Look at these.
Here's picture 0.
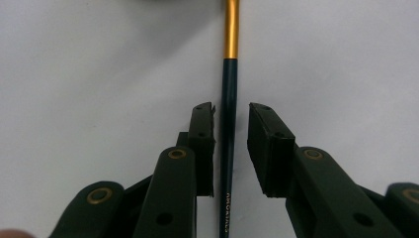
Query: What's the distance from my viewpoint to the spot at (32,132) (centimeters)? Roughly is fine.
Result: 12
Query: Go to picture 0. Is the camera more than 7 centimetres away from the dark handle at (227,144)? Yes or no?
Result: Yes.
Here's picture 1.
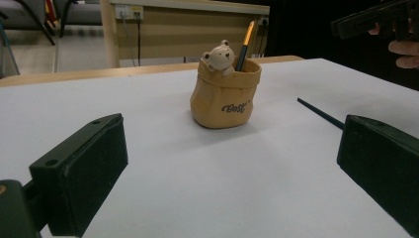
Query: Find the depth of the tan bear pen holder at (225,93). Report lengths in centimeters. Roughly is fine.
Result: 25
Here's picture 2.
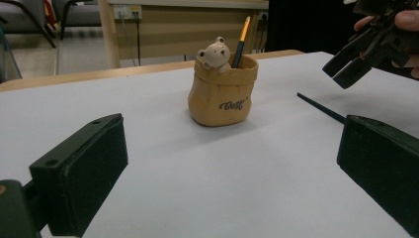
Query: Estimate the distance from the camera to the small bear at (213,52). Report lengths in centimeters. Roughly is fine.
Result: 22
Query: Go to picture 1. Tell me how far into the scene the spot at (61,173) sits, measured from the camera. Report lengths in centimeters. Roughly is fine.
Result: 6
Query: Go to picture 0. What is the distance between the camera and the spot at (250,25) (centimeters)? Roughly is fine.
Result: 12
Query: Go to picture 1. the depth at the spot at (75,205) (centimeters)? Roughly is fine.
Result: 6
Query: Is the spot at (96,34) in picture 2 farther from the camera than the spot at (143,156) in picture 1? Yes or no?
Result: Yes.
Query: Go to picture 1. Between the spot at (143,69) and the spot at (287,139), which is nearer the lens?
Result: spot at (287,139)
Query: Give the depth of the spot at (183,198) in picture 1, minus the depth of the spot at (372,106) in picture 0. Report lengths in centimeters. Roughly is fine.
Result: 6
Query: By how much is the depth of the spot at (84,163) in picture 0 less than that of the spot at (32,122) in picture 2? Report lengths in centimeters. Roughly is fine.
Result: 13
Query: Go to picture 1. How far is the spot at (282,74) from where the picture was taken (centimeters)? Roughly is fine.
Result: 50
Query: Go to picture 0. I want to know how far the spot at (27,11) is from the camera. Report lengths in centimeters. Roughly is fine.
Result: 11
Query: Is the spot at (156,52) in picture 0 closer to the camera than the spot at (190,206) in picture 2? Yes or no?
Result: Yes.
